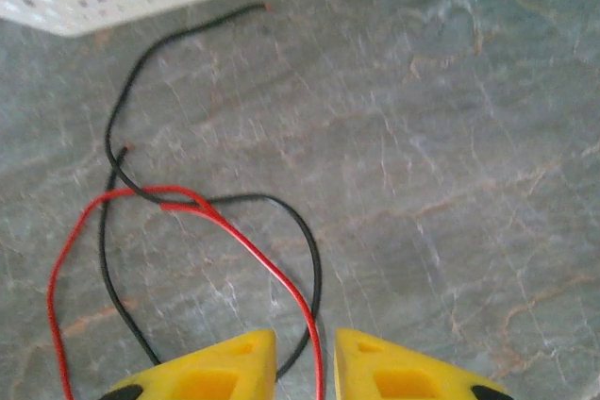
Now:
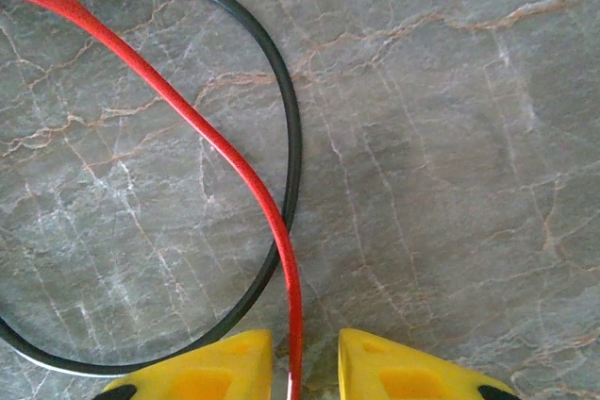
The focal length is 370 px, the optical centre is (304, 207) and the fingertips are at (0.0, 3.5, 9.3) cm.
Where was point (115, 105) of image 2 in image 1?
[228, 253]
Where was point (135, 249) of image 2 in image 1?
[235, 329]
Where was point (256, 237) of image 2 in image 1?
[298, 323]
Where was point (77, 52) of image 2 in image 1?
[211, 228]
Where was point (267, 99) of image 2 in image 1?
[304, 251]
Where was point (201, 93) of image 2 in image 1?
[270, 248]
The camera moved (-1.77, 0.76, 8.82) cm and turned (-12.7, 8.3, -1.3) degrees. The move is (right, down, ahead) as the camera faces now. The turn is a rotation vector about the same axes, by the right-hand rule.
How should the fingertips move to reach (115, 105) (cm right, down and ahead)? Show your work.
Same point in image 1: (228, 253)
Lens distortion: small
With the camera's turn undone = (228, 253) rotated by (12.7, -8.3, 1.3) degrees = (170, 168)
Disparity in y = 168 − 105 = 63 px
Pixels from centre = 168 − 207 = -39 px
Depth = (focal length × move down − pixels from centre × move ahead) / disparity = (370 × 0.76 − (-39) × 8.82) / 63 = (281.2 − (-343.98)) / 63 = 625.18 / 63 = 9.9 cm
Right of the camera = (x − centre x) × depth / focal length = (115 − 304) × 9.9 / 370 = -5.1 cm
Down from the camera = (y − centre y) × depth / focal length = (105 − 207) × 9.9 / 370 = -2.7 cm
From the fingertips = (right, down, depth) − fingertips = (-5.1, -2.7, 9.9) − (0.0, 3.5, 9.3) = (-5.1, -6.2, 0.6) cm
Between the fingers? no
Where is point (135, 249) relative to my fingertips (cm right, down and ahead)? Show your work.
Same point in image 1: (235, 329)
Lens distortion: small
With the camera's turn undone = (235, 329) rotated by (12.7, -8.3, 1.3) degrees = (180, 244)
Disparity in x = 180 − 135 = 45 px
Pixels from centre = 180 − 304 = -124 px
Depth = (focal length × move right − pixels from centre × move ahead) / disparity = (370 × (-1.77) − (-124) × 8.82) / 45 = (-654.9 − (-1093.68)) / 45 = 438.78 / 45 = 9.8 cm
Right of the camera = (x − centre x) × depth / focal length = (135 − 304) × 9.8 / 370 = -4.5 cm
Down from the camera = (y − centre y) × depth / focal length = (249 − 207) × 9.8 / 370 = 1.1 cm
From the fingertips = (right, down, depth) − fingertips = (-4.5, 1.1, 9.8) − (0.0, 3.5, 9.3) = (-4.5, -2.4, 0.5) cm
Between the fingers? no
